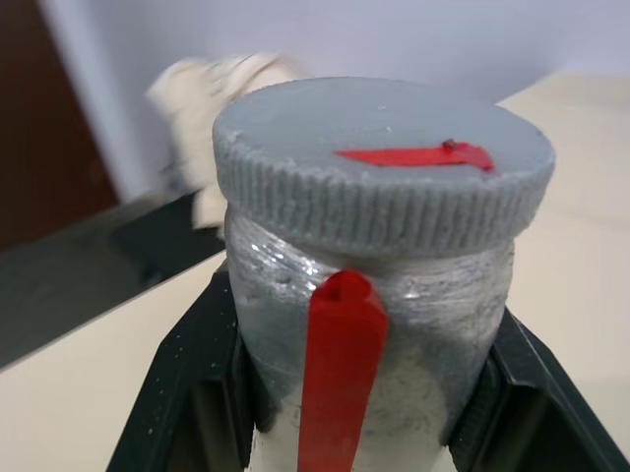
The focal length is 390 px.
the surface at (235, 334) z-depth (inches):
2.5
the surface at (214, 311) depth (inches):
2.6
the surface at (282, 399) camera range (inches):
2.5
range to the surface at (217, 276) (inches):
3.0
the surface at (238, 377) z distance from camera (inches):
2.4
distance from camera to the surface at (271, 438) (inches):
2.7
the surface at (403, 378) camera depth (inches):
2.2
